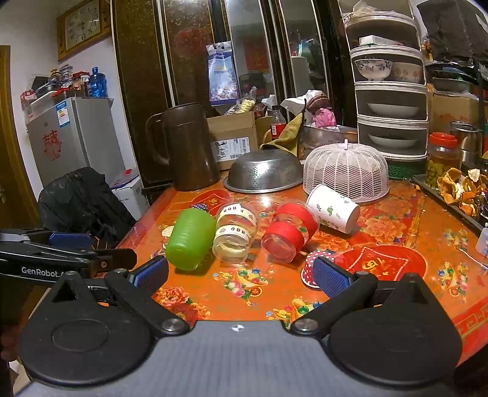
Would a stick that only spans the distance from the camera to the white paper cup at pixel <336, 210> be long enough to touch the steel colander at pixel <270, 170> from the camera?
No.
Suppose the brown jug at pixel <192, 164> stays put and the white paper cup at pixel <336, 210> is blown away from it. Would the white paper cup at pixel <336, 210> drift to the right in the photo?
Yes.
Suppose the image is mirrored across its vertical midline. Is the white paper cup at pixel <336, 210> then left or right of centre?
Left.
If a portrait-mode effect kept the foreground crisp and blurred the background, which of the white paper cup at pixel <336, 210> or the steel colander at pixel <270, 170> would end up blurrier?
The steel colander.
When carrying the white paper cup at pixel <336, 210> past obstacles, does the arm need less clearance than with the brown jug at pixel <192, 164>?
Yes.
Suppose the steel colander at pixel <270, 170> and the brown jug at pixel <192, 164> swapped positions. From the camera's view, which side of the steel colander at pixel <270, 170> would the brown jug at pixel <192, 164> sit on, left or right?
Right.
